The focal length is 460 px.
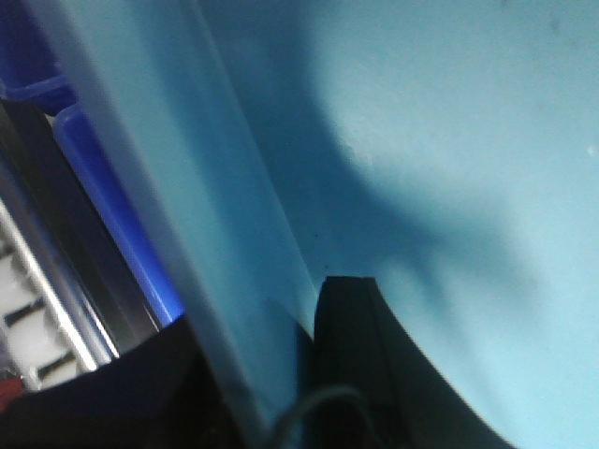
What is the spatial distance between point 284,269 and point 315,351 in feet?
0.12

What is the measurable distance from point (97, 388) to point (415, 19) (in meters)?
0.11

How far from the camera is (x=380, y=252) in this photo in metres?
0.14

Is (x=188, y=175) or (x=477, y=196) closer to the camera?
(x=188, y=175)

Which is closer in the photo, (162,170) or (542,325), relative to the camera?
(162,170)

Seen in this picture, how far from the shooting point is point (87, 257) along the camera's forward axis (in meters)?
0.23

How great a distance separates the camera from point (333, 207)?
14.0 cm

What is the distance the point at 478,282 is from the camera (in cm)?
14.1

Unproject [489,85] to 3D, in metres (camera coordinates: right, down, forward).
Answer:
(0.054, -0.032, 0.124)

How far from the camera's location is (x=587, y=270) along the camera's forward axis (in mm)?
135

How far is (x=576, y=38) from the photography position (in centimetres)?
11.9

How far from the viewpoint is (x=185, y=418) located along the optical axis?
63mm

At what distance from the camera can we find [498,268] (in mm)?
139

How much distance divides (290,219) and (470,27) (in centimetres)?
7.2

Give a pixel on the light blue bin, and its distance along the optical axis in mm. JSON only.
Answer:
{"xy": [449, 168], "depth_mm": 132}

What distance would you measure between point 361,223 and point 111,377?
90 mm

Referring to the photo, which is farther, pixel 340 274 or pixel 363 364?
pixel 340 274

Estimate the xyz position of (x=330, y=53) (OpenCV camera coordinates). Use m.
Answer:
(0.011, -0.041, 0.125)
